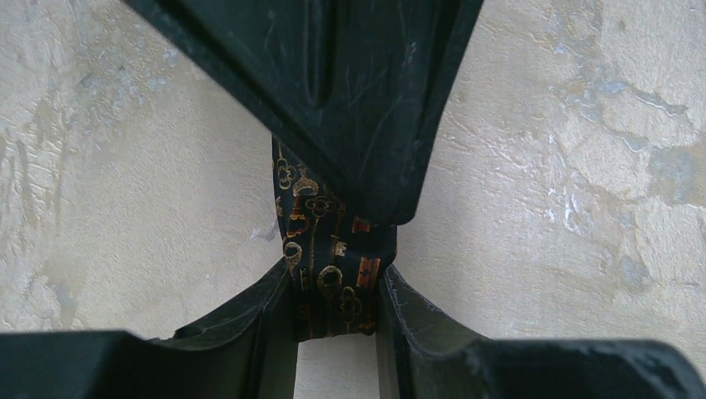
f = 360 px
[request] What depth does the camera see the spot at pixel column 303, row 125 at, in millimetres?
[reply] 72
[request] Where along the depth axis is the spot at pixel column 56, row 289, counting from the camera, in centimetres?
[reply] 16.3
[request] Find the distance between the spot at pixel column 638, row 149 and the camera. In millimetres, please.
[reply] 149
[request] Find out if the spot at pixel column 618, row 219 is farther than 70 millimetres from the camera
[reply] yes
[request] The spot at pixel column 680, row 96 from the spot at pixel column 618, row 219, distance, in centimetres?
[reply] 5.8
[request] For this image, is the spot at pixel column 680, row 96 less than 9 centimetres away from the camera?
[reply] no
